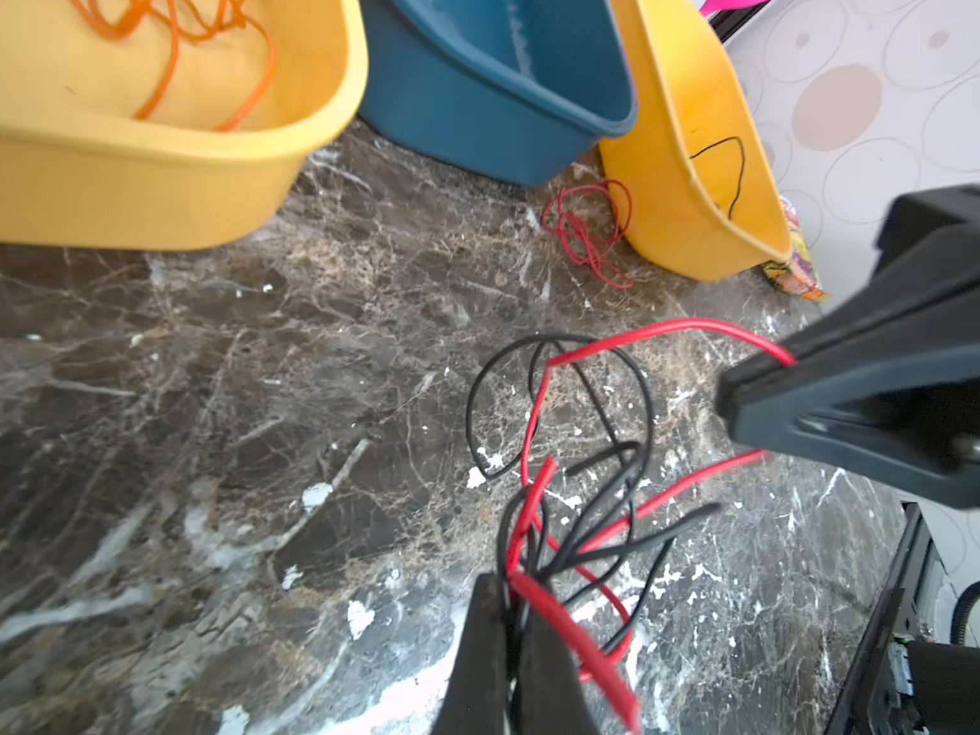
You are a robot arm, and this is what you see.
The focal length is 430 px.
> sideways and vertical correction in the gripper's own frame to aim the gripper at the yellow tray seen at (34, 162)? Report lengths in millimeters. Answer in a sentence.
To line the gripper up with the yellow tray seen at (34, 162) in its own frame, it should move 93mm left and 82mm up.
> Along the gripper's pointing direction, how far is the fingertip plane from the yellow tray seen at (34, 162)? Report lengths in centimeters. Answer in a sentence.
The remaining forward travel before the fingers are even with the yellow tray seen at (34, 162) is 3.1cm.
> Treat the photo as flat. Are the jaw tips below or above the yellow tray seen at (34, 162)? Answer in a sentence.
In the photo, the jaw tips are below the yellow tray seen at (34, 162).
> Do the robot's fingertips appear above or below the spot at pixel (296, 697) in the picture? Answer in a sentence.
The robot's fingertips appear above the spot at pixel (296, 697) in the picture.
